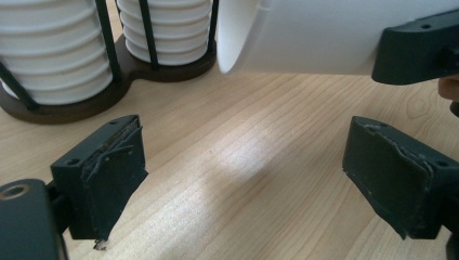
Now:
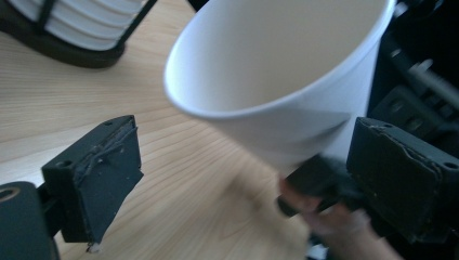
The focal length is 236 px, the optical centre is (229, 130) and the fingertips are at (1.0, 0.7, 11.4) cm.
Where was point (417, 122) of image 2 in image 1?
out of view
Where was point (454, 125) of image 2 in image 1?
out of view
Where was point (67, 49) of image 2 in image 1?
[175, 71]
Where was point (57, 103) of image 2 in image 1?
[182, 114]
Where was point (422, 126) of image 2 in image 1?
out of view
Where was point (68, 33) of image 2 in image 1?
[171, 58]
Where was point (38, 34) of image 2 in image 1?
[156, 69]
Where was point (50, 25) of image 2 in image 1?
[158, 59]
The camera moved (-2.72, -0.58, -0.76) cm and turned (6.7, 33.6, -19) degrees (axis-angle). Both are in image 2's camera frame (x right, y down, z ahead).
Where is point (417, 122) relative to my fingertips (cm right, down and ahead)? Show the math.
Match in image 1: out of view, so can't triangulate
Estimated depth ≈ 16.5 cm
Right of the camera ≈ 13.3 cm
Down from the camera ≈ -0.5 cm
Offset = (right, down, depth) - fingertips = (13.3, -0.5, 16.5) - (1.0, 0.7, 11.4) = (12.3, -1.2, 5.1) cm
Is that point where the fingertips would close? no
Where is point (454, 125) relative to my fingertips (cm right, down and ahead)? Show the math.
Match in image 1: out of view, so can't triangulate
Estimated depth ≈ 15.4 cm
Right of the camera = (x - centre x) · depth / focal length = (454 - 229) · 15.4 / 236 = 14.7 cm
Down from the camera = (y - centre y) · depth / focal length = (125 - 130) · 15.4 / 236 = -0.3 cm
Offset = (right, down, depth) - fingertips = (14.7, -0.3, 15.4) - (1.0, 0.7, 11.4) = (13.7, -1.0, 4.0) cm
Is that point where the fingertips would close? no
